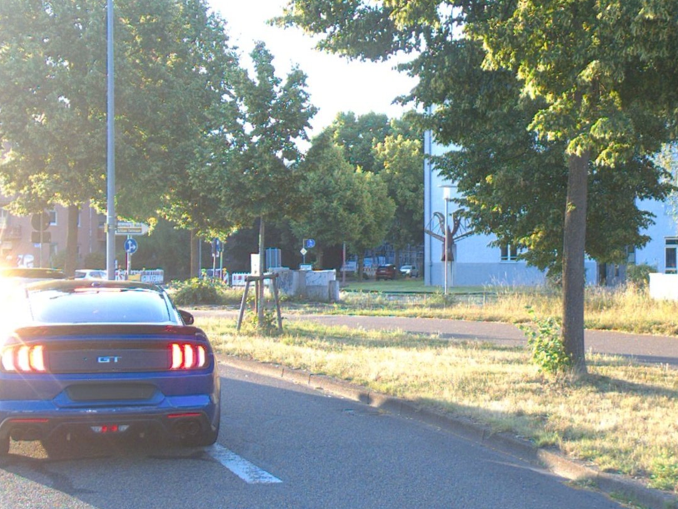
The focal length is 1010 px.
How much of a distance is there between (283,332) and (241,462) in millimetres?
12164

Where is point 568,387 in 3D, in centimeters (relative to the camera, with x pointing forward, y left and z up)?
(1117, -257, -142)

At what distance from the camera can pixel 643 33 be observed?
958cm

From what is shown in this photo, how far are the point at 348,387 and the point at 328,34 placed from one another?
4.73 meters

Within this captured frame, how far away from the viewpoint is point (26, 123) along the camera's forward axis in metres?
25.6

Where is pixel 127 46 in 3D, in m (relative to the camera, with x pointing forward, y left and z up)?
(26.52, 5.41, 5.12)

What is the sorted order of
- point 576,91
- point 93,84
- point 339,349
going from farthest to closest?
1. point 93,84
2. point 339,349
3. point 576,91

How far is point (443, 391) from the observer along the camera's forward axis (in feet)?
34.5

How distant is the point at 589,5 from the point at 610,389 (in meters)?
4.01

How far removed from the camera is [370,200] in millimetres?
79284

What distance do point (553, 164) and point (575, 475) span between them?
58.6 feet

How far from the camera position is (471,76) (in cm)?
1320

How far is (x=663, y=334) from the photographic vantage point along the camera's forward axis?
18.3m

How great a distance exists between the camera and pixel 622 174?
77.9 ft

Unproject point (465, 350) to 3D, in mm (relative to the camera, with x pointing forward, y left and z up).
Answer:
(15920, -2009, -1447)

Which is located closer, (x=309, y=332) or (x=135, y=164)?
(x=309, y=332)

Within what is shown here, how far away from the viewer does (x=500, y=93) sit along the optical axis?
1323cm

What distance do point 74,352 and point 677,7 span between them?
600cm

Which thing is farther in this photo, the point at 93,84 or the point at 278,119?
the point at 93,84

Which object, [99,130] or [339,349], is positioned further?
[99,130]

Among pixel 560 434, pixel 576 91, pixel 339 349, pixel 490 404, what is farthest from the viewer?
pixel 339 349

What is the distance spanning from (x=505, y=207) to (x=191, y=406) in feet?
66.0

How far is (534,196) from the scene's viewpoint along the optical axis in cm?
2625
